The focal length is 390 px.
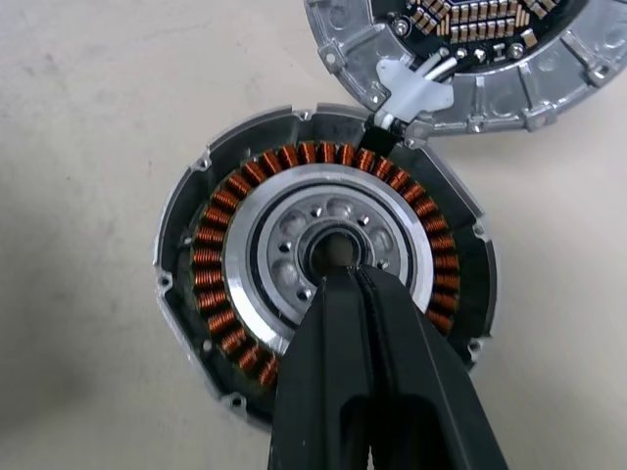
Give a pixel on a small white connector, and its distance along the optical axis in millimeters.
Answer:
(416, 88), 108 millimeters

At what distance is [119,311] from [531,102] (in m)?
0.13

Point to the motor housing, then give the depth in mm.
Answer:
(197, 295), 97 mm

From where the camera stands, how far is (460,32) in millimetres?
102

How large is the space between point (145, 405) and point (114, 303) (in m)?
0.03

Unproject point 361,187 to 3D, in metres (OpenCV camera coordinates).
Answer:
(0.016, -0.014, 0.114)

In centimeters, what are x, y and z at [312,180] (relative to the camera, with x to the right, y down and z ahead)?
(0.1, -1.6, 11.2)

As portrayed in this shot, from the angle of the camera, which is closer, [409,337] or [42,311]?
[409,337]

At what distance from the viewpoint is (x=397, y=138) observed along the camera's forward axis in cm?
11.7

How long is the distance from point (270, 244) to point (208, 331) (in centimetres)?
2.7

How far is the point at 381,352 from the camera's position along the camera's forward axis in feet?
0.20

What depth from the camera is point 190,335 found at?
0.298 ft

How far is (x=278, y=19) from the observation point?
15.8 centimetres

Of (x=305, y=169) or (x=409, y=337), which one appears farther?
(x=305, y=169)

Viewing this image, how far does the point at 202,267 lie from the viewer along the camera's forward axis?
0.328ft

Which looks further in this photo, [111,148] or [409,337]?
[111,148]

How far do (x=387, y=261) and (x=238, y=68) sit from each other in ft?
0.31

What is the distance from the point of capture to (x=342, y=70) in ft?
0.36

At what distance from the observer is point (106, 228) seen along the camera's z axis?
120mm
